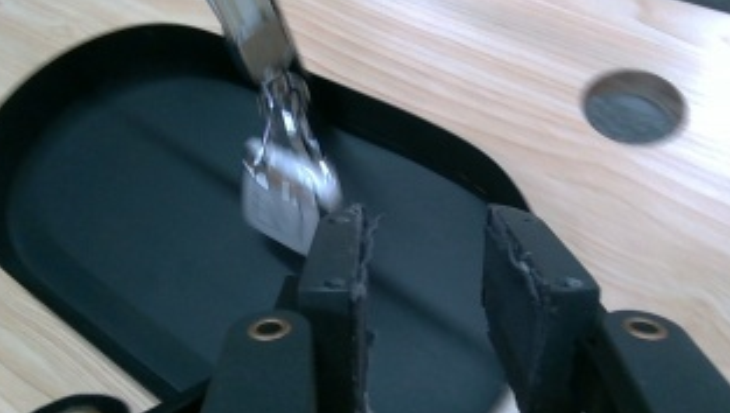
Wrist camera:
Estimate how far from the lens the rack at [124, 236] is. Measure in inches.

10.2 inches

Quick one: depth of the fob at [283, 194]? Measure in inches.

8.9 inches

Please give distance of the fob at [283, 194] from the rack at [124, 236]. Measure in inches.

3.7 inches

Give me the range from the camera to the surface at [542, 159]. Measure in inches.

9.5 inches

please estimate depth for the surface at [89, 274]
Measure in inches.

9.9 inches

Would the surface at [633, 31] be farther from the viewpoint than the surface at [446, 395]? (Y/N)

Y

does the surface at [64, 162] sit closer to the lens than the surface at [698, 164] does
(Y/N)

N

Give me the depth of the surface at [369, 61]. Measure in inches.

11.6 inches

